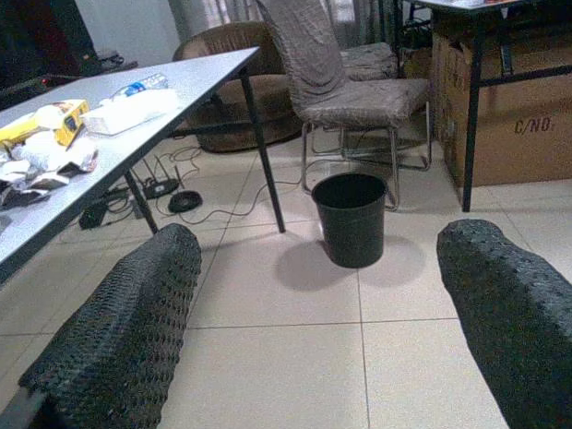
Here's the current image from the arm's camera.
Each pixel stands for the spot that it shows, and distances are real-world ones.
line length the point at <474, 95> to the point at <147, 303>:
127.1 centimetres
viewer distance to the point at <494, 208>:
131.3 centimetres
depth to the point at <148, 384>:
6.8 centimetres
